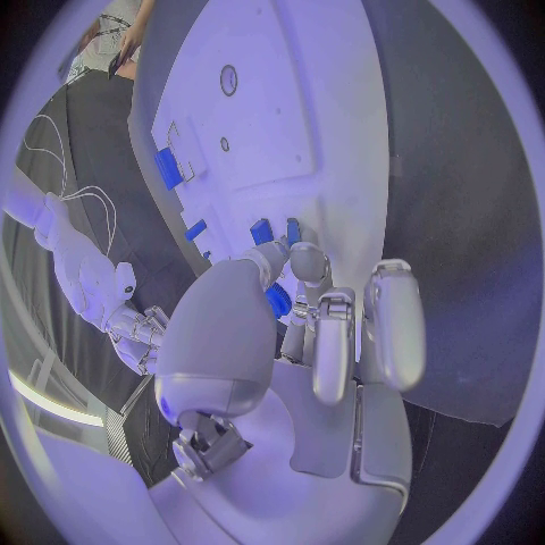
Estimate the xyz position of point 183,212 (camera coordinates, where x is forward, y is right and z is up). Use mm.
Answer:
(309, -212, 114)

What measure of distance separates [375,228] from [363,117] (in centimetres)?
6.2

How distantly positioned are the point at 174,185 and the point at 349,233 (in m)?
0.29

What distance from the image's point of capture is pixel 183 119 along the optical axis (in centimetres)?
13.7

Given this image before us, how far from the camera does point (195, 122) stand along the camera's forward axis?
0.14 metres

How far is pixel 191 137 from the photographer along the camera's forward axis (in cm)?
15.2

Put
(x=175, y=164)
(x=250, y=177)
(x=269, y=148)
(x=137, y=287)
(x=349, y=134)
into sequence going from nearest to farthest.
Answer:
1. (x=349, y=134)
2. (x=269, y=148)
3. (x=250, y=177)
4. (x=175, y=164)
5. (x=137, y=287)

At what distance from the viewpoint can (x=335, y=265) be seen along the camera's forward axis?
0.14 meters

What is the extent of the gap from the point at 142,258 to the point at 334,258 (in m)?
1.24

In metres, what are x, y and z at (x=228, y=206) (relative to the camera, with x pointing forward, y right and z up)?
(0.195, -0.062, 0.074)

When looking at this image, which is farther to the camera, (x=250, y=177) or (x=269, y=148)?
(x=250, y=177)

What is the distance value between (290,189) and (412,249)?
108 mm

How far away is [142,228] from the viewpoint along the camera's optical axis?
2.640 feet

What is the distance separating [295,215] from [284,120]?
0.06m

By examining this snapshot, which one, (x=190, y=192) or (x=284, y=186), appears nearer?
(x=284, y=186)

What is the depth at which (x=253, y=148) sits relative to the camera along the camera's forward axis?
116 millimetres

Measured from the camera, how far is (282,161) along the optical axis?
10.9 cm

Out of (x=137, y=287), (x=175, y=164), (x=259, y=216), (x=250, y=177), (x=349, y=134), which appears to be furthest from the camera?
(x=137, y=287)

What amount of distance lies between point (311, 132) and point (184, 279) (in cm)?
135.9

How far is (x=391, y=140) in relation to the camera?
65 mm

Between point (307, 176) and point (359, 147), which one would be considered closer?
point (359, 147)

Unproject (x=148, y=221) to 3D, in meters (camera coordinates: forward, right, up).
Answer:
(0.821, -0.868, 0.286)

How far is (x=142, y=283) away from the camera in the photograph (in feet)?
2.97
